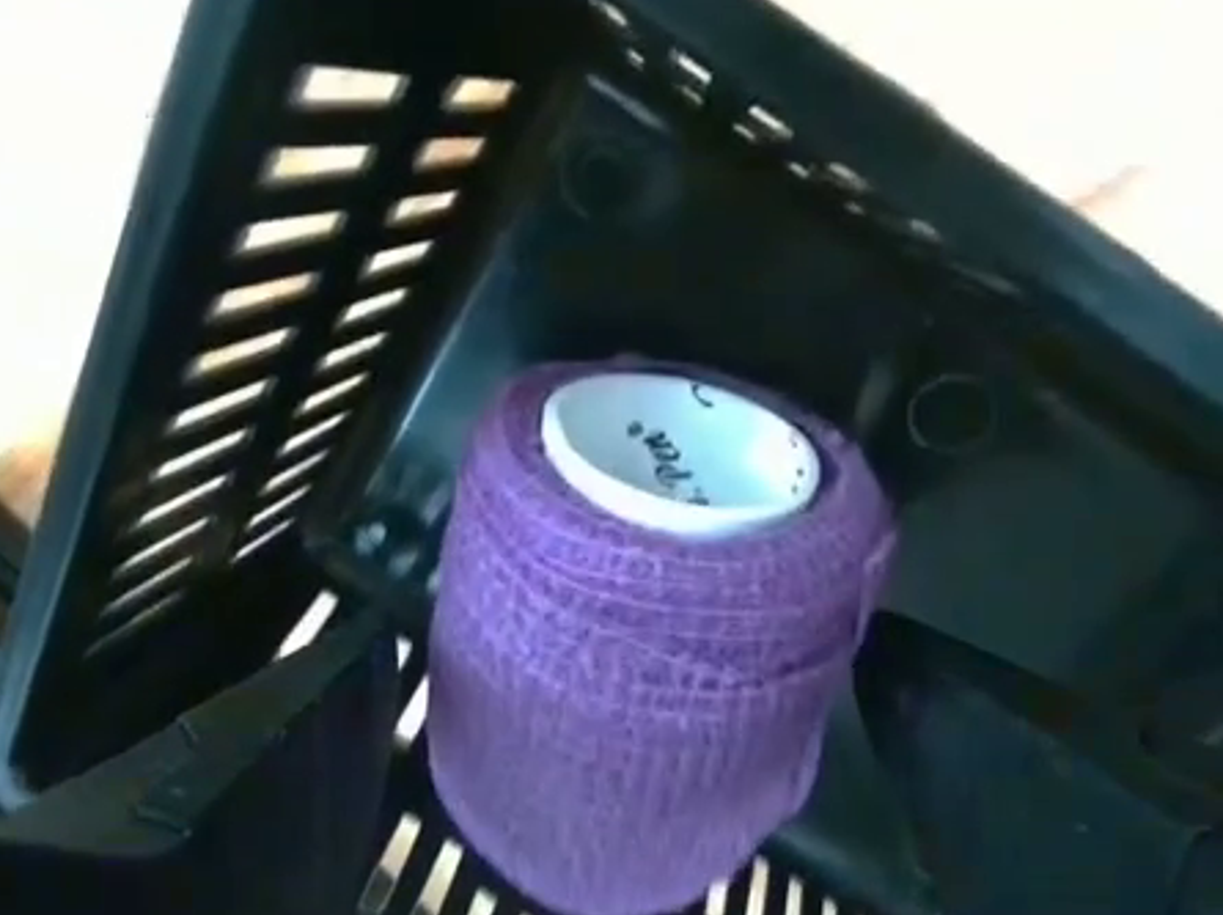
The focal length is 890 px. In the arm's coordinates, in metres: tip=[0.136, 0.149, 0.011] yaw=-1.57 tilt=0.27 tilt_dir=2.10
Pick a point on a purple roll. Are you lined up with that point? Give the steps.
Purple roll: at (655, 641)
Where the gripper would land: (633, 645)
Error right in the picture ≈ 0.004 m
Error up in the picture ≈ 0.017 m
Picture right, in the arm's axes = (cos(yaw), sin(yaw)) = (cos(-1.57), sin(-1.57)) = (0.001, -1.000)
Picture up, in the arm's axes = (-sin(yaw), cos(yaw)) = (1.000, 0.001)
Move = error right · picture right + error up · picture up = 0.004 · (0.001, -1.000) + 0.017 · (1.000, 0.001) = (0.017, -0.004) m
Goal = tip + move = (0.136, 0.149) + (0.017, -0.004) = (0.153, 0.145) m
Distance to move = √(0.017² + (-0.004)²) = 0.017 m
Lined up (within 0.02 m)? 0.017 < 0.02, so yes
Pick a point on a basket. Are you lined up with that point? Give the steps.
Basket: at (298, 317)
Where the gripper would land: (633, 645)
Error right in the picture ≈ -0.036 m
Error up in the picture ≈ 0.041 m
Picture right, in the arm's axes = (cos(yaw), sin(yaw)) = (cos(-1.57), sin(-1.57)) = (0.001, -1.000)
Picture up, in the arm's axes = (-sin(yaw), cos(yaw)) = (1.000, 0.001)
Move = error right · picture right + error up · picture up = -0.036 · (0.001, -1.000) + 0.041 · (1.000, 0.001) = (0.041, 0.036) m
Goal = tip + move = (0.136, 0.149) + (0.041, 0.036) = (0.177, 0.185) m
Distance to move = √(0.041² + 0.036²) = 0.055 m
Lined up (within 0.02 m)? 0.055 ≥ 0.02, so no
